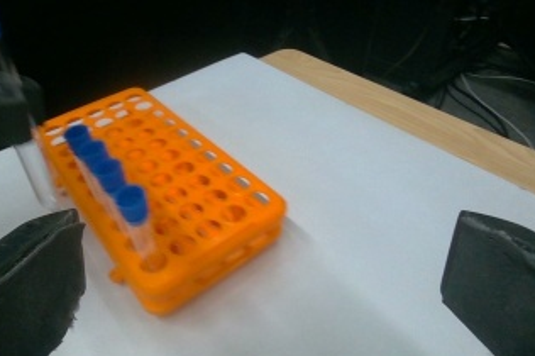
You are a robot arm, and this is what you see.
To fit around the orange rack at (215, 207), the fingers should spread 5 in.
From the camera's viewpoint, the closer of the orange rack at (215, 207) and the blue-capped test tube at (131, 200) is the blue-capped test tube.
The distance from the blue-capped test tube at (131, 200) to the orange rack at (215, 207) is 4 in.
